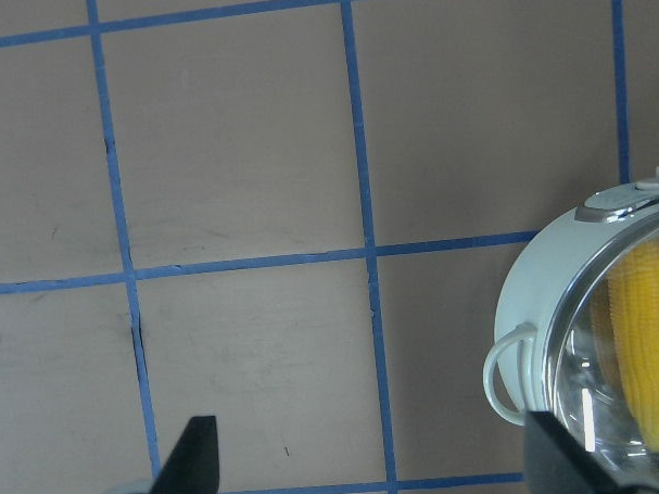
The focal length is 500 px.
The distance from the camera to the point at (x=63, y=240) is 0.499 m.
From where the picture was taken, the point at (x=560, y=86) is about 0.457 m away.
The depth at the point at (x=334, y=11) is 0.461 m.
The point at (x=53, y=95) has a depth from the camera of 0.484 m.
The depth at the point at (x=194, y=181) is 0.486 m.
The vector from the point at (x=63, y=240) to the point at (x=194, y=181) has a length of 0.146 m.
